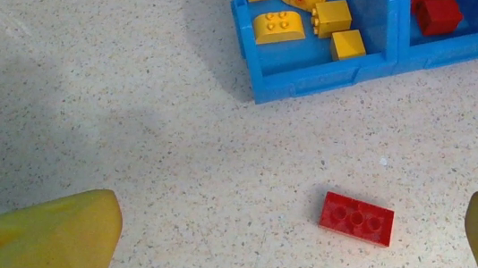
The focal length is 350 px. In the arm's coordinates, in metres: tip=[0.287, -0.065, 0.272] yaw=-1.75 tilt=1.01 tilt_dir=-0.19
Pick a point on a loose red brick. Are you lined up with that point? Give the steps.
Loose red brick: at (356, 217)
Spot straight below the gripper: (285, 267)
Gap right in the picture ≈ 0.065 m
Gap up in the picture ≈ 0.041 m
Picture right, in the arm's axes = (cos(yaw), sin(yaw)) = (cos(-1.75), sin(-1.75)) = (-0.178, -0.984)
Picture up, in the arm's axes = (-sin(yaw), cos(yaw)) = (0.984, -0.178)
Move = gap right × picture right + gap up × picture up = 0.065 × (-0.178, -0.984) + 0.041 × (0.984, -0.178) = (0.029, -0.071) m
Target = tip + move = (0.287, -0.065) + (0.029, -0.071) = (0.316, -0.136) m
Distance to move = √(0.029² + (-0.071)²) = 0.077 m
Lined up (within 0.02 m)? 0.077 ≥ 0.02, so no
